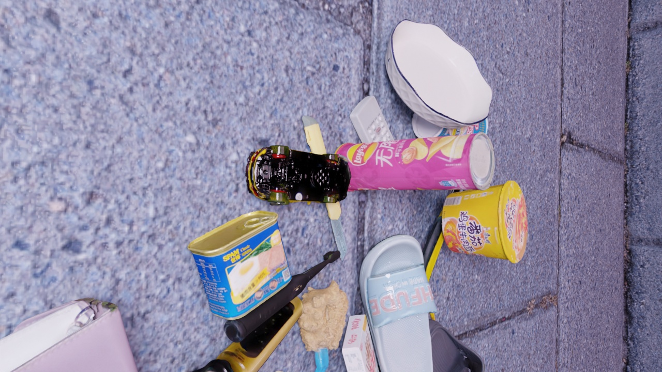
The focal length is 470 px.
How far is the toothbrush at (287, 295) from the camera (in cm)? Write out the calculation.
Edges: (228, 338), (336, 250)
Actual size across the line of sight ≈ 17.1 cm
Apparent size = sqrt((336 - 228)^2 + (338 - 250)^2) = 139 px
Depth = focal length * actual size / apparent size = 470 * 17.1 / 139 = 57.8 cm
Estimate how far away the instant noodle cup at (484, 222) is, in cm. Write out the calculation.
Edges: (441, 222), (527, 222)
Actual size across the line of sight ≈ 14.9 cm
Apparent size = 527 - 441 = 86 px
Depth = focal length * actual size / apparent size = 470 * 14.9 / 86 = 81.4 cm
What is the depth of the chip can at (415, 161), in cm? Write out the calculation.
Edges: (349, 171), (494, 160)
Actual size across the line of sight ≈ 19.1 cm
Apparent size = sqrt((494 - 349)^2 + (171 - 160)^2) = 145 px
Depth = focal length * actual size / apparent size = 470 * 19.1 / 145 = 61.9 cm
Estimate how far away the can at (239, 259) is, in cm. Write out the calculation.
Edges: (229, 221), (259, 305)
Actual size across the line of sight ≈ 9.9 cm
Apparent size = sqrt((259 - 229)^2 + (305 - 221)^2) = 89 px
Depth = focal length * actual size / apparent size = 470 * 9.9 / 89 = 52.3 cm
